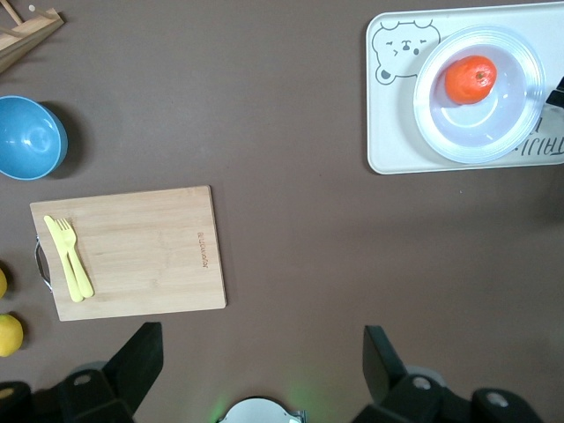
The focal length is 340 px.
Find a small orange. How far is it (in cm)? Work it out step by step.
Position in the image: (471, 77)
Edge pixels: (471, 55), (471, 103)
Span in the image = 103 - 55 = 48 px
True span ≈ 7.3 cm
Distance from the camera = focal length · true span / span in the image = 340 · 7.3 / 48 = 51.7 cm
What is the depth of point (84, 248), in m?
0.634
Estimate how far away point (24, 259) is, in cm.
65.2
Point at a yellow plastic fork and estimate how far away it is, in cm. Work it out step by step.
Position in the image: (69, 237)
Edge pixels: (62, 219), (89, 296)
Span in the image = √((89 - 62)² + (296 - 219)²) = 82 px
True span ≈ 15.4 cm
Distance from the camera = focal length · true span / span in the image = 340 · 15.4 / 82 = 63.9 cm
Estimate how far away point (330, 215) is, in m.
0.637
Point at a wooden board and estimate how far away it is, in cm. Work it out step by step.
Position in the image: (147, 248)
Edge pixels: (48, 263), (217, 246)
Span in the image = √((217 - 48)² + (263 - 246)²) = 170 px
True span ≈ 32.4 cm
Distance from the camera = focal length · true span / span in the image = 340 · 32.4 / 170 = 64.8 cm
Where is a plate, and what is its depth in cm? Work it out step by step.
Position in the image: (478, 132)
Edge pixels: (434, 49), (523, 139)
Span in the image = √((523 - 434)² + (139 - 49)²) = 127 px
True span ≈ 22.9 cm
Distance from the camera = focal length · true span / span in the image = 340 · 22.9 / 127 = 61.3 cm
